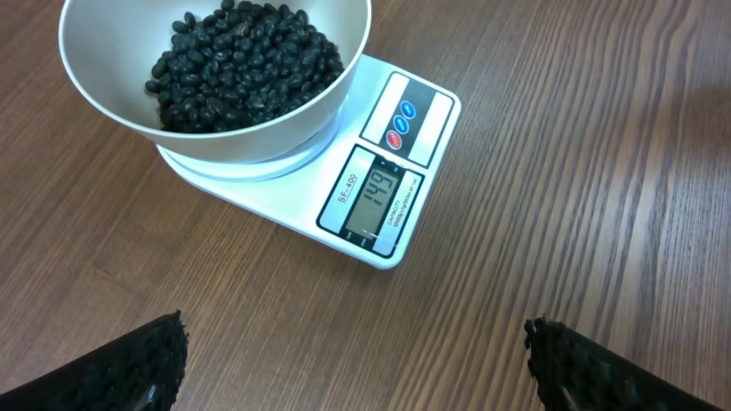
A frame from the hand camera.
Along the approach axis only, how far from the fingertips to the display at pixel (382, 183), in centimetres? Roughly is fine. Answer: 17 centimetres
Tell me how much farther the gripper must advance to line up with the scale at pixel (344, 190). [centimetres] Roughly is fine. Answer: 16 centimetres
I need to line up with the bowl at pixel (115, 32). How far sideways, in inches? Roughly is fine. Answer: 6 inches to the left
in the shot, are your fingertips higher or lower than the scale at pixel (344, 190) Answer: lower
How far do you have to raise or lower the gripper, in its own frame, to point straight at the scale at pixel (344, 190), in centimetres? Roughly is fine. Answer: 3 centimetres down
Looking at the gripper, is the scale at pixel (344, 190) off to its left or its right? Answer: left
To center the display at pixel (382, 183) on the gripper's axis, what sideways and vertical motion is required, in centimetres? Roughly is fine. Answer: 1 centimetre to the right; 3 centimetres down
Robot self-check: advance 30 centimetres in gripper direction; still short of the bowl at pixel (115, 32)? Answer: no
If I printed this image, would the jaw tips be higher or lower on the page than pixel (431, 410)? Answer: higher
